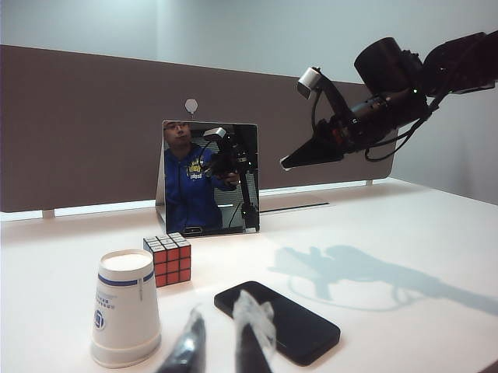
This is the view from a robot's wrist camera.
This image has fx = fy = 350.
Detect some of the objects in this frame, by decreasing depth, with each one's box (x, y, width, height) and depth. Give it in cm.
1. rectangular mirror: [156, 120, 103, 117]; 71.2 cm
2. red Rubik's cube: [143, 233, 48, 55]; 51.1 cm
3. black smartphone: [214, 281, 126, 85]; 41.1 cm
4. white paper cup: [91, 249, 69, 119]; 35.6 cm

